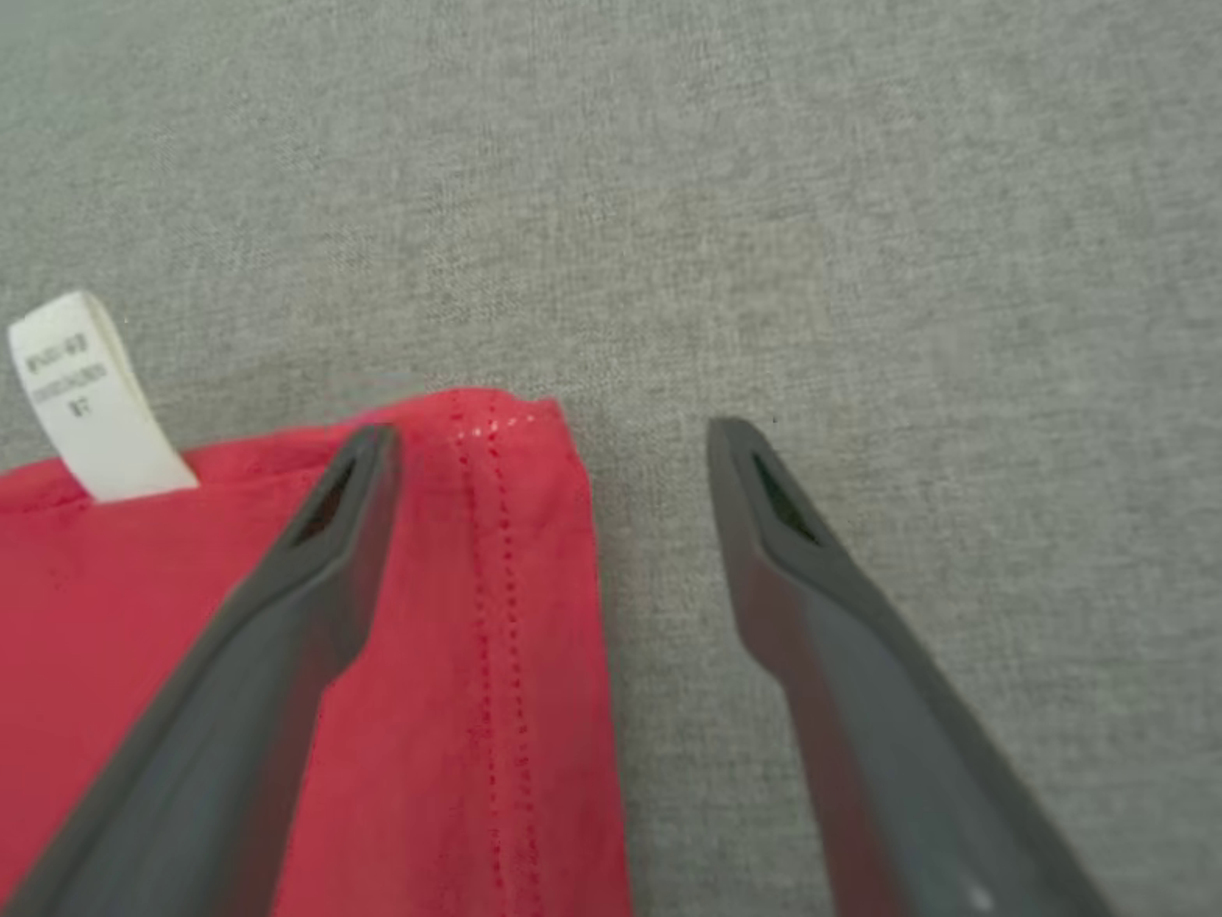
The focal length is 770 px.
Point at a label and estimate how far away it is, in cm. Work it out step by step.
Pixel: (69, 356)
Edges: (42, 307), (141, 495)
Size in pixels = sqrt((141 - 42)^2 + (495 - 307)^2) = 212 px
Actual size: about 3.5 cm
Depth = focal length * actual size / size in pixels = 770 * 3.5 / 212 = 12.7 cm
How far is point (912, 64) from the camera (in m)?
0.140
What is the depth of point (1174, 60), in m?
0.127
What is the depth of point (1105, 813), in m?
0.095
